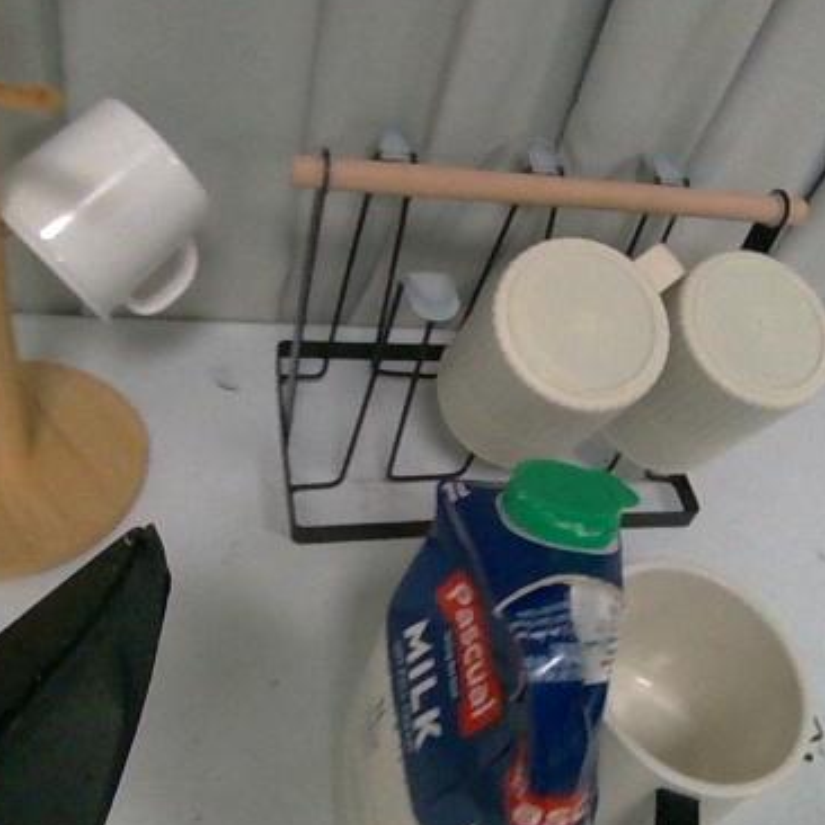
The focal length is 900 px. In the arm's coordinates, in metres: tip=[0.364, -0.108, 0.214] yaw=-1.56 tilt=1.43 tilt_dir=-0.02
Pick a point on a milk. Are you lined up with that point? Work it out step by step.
Milk: at (492, 695)
Where the gripper would land if it went straight down: below the picture
Error right in the picture ≈ 0.042 m
Error up in the picture ≈ 0.069 m
Picture right, in the arm's axes = (cos(yaw), sin(yaw)) = (cos(-1.56), sin(-1.56)) = (0.011, -1.000)
Picture up, in the arm's axes = (-sin(yaw), cos(yaw)) = (1.000, 0.011)
Move = error right · picture right + error up · picture up = 0.042 · (0.011, -1.000) + 0.069 · (1.000, 0.011) = (0.069, -0.041) m
Target = tip + move = (0.364, -0.108) + (0.069, -0.041) = (0.433, -0.149) m
Length of the move = √(0.069² + (-0.041)²) = 0.080 m
Lined up (within 0.02 m)? 0.080 ≥ 0.02, so no
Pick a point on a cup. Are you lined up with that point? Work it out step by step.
Cup: at (711, 681)
Where the gripper would land if it went straight down: below the picture
Error right in the picture ≈ 0.170 m
Error up in the picture ≈ 0.146 m
Picture right, in the arm's axes = (cos(yaw), sin(yaw)) = (cos(-1.56), sin(-1.56)) = (0.011, -1.000)
Picture up, in the arm's axes = (-sin(yaw), cos(yaw)) = (1.000, 0.011)
Move = error right · picture right + error up · picture up = 0.170 · (0.011, -1.000) + 0.146 · (1.000, 0.011) = (0.148, -0.168) m
Target = tip + move = (0.364, -0.108) + (0.148, -0.168) = (0.512, -0.276) m
Length of the move = √(0.148² + (-0.168)²) = 0.224 m
Lined up (within 0.02 m)? 0.224 ≥ 0.02, so no
